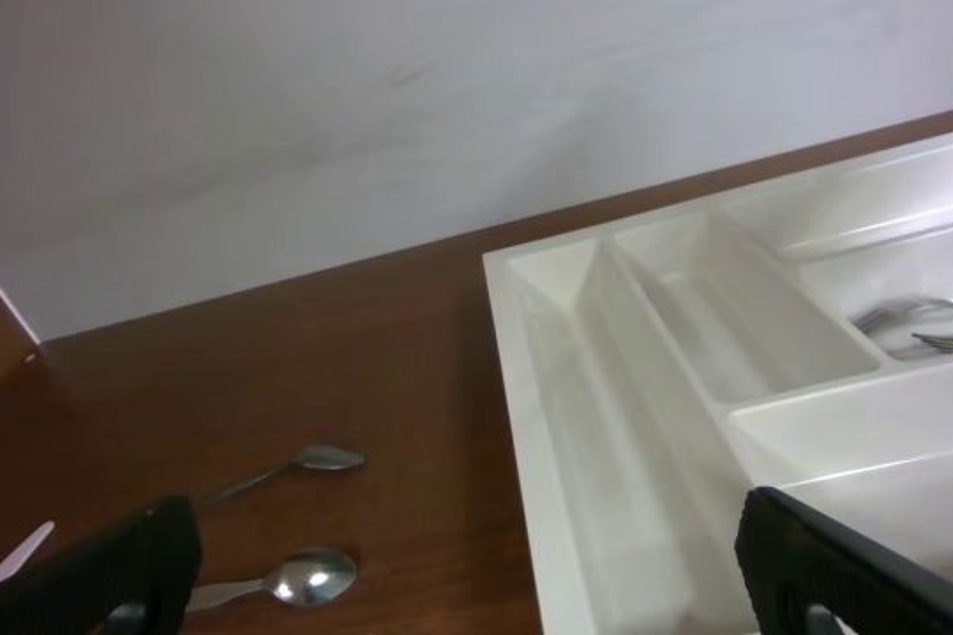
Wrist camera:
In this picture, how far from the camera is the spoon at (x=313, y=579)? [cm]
About 28.1cm
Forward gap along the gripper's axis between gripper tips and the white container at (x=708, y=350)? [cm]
About 25.5cm
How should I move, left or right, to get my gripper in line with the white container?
Right
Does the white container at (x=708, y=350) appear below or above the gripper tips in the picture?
Above
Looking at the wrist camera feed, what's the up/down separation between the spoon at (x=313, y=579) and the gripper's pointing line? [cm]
16.7cm down
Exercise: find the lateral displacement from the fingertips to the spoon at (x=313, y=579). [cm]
7.9cm to the left
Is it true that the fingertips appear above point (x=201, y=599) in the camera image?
Yes
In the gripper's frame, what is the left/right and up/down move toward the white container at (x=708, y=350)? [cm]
15.3cm to the right and 11.0cm down
